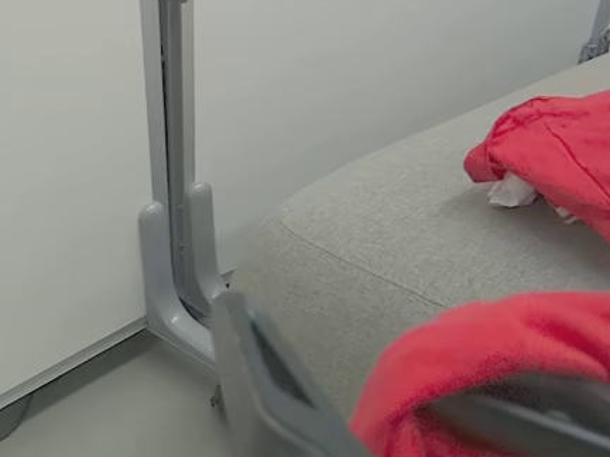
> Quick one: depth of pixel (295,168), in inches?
Somewhere near 41.1 inches.
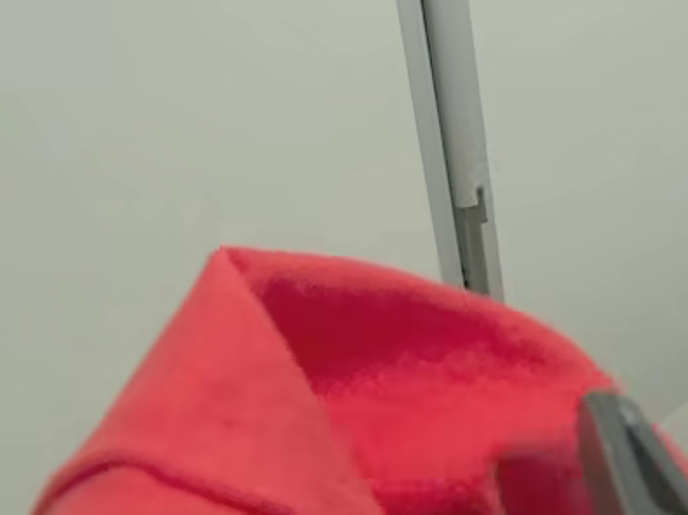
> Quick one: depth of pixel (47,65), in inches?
Somewhere near 23.5 inches.
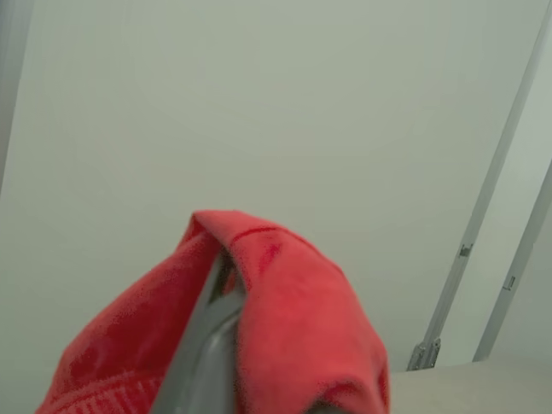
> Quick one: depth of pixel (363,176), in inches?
Somewhere near 32.8 inches.
